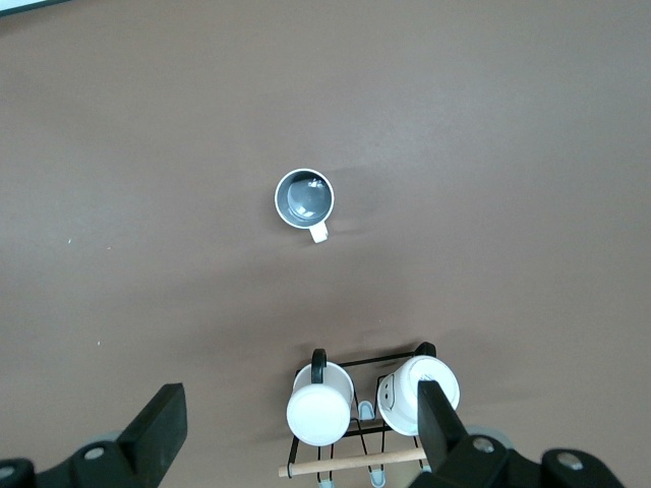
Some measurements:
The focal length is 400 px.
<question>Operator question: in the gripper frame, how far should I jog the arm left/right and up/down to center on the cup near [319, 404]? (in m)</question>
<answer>right 0.003, then down 0.194</answer>
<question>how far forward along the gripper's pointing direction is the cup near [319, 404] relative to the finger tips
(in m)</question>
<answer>0.343</answer>
